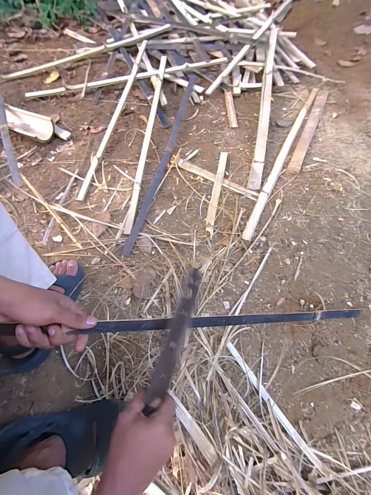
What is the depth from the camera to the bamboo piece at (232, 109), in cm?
94.2
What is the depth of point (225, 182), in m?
0.775
